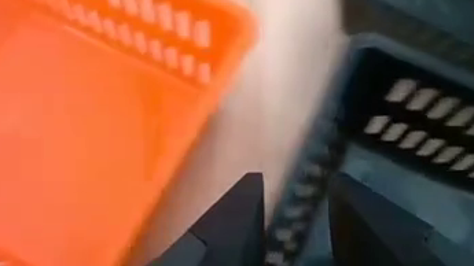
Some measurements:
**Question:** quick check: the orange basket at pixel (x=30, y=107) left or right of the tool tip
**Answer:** For alignment with the orange basket at pixel (x=30, y=107), the direction of travel is left.

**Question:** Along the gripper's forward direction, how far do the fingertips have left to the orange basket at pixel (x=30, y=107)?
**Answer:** The forward distance from the fingertips along the tool axis to the orange basket at pixel (x=30, y=107) is 8.0 centimeters.

